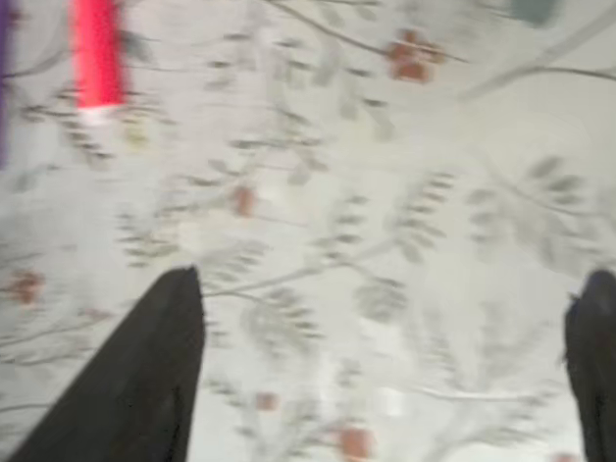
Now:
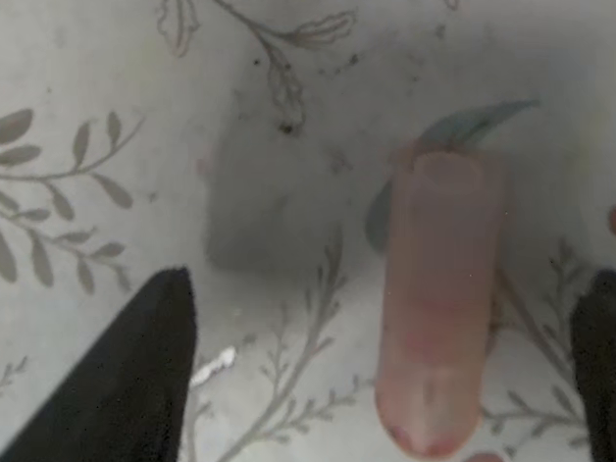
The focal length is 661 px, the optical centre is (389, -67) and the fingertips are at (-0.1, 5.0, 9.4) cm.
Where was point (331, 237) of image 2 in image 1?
out of view
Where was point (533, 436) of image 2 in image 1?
out of view
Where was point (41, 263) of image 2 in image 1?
[572, 263]
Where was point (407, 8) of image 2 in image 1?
out of view
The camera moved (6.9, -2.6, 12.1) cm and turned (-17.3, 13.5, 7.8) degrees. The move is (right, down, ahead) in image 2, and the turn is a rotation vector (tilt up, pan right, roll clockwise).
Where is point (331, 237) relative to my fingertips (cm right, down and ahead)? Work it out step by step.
In image 1: out of view, so can't triangulate
Estimated depth ≈ 10.1 cm
Right of the camera ≈ -0.9 cm
Down from the camera ≈ 4.4 cm
Offset = (right, down, depth) - fingertips = (-0.9, 4.4, 10.1) - (-0.1, 5.0, 9.4) = (-0.8, -0.6, 0.7) cm
Between the fingers? maybe
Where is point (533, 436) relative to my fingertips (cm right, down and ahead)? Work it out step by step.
In image 1: out of view, so can't triangulate
Estimated depth ≈ 10.1 cm
Right of the camera ≈ 2.2 cm
Down from the camera ≈ 7.2 cm
Offset = (right, down, depth) - fingertips = (2.2, 7.2, 10.1) - (-0.1, 5.0, 9.4) = (2.3, 2.2, 0.7) cm
Between the fingers? no
